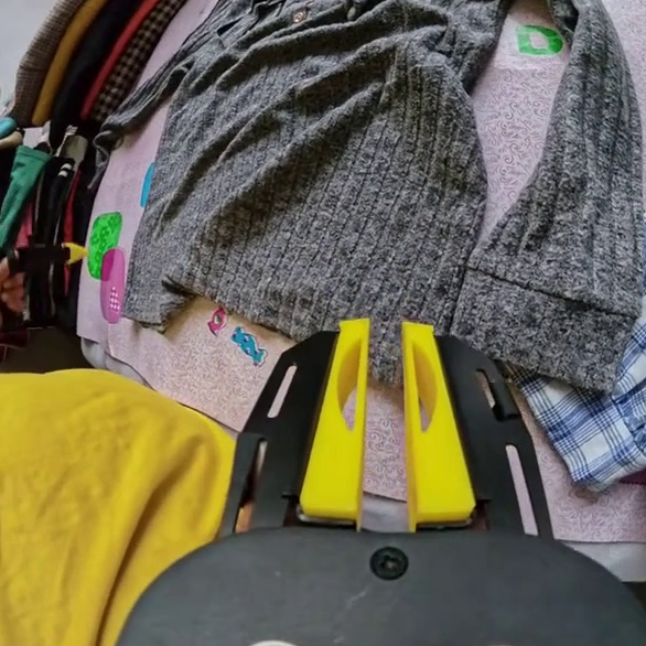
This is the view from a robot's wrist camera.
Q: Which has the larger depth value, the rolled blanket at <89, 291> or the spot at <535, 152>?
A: The camera can't see the rolled blanket from here.
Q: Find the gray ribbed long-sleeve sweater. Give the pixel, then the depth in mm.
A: <346, 126>, 242 millimetres
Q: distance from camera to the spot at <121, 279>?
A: Around 497 millimetres.
